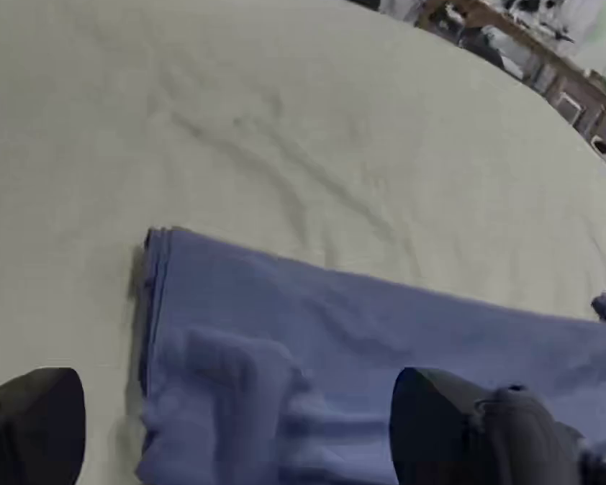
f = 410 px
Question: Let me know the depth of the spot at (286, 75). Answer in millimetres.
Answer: 411 mm.

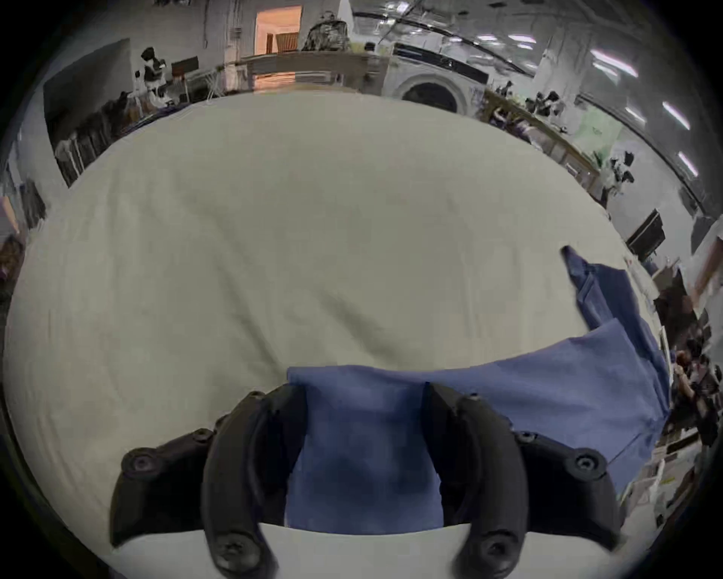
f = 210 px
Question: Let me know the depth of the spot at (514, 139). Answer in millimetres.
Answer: 593 mm.

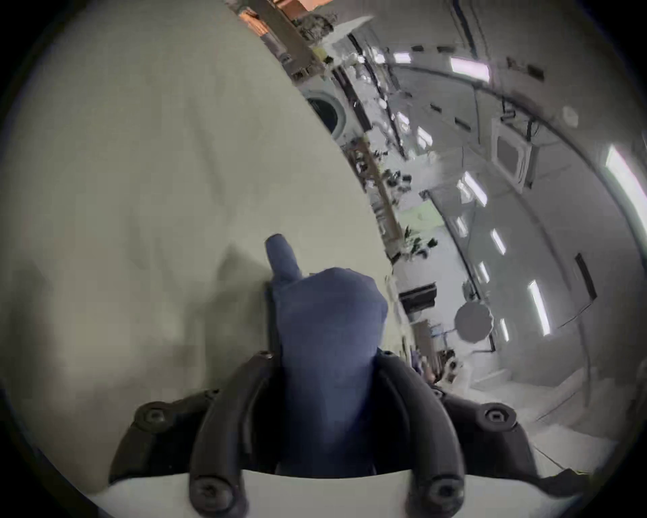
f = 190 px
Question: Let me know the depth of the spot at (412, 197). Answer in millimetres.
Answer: 6758 mm.

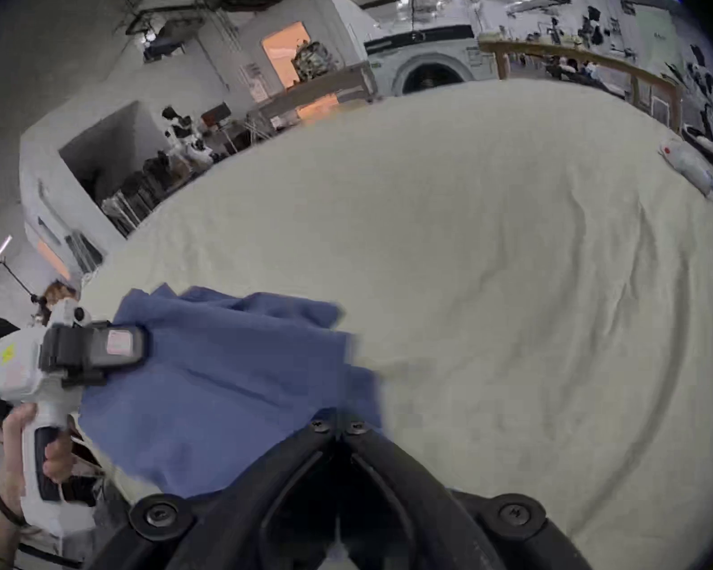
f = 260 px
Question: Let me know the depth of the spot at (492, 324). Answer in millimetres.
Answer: 145 mm.

